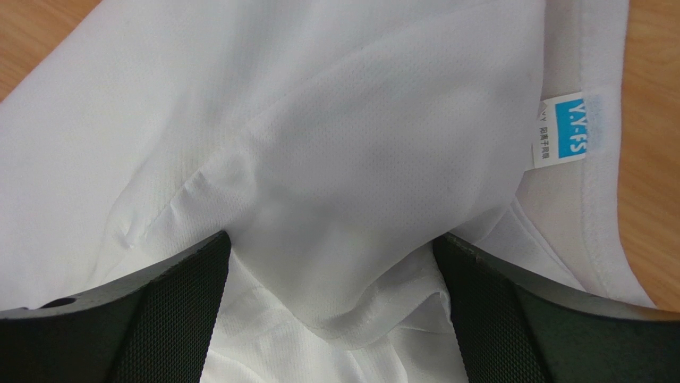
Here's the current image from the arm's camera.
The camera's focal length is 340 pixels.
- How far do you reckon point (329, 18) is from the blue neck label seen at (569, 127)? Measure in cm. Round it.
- ~10 cm
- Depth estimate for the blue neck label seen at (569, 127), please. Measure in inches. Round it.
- ~5 in
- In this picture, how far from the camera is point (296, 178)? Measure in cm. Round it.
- ~13 cm
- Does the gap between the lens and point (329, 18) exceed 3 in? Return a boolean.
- True
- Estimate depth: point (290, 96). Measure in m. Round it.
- ~0.12 m
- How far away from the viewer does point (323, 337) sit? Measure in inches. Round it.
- ~6 in
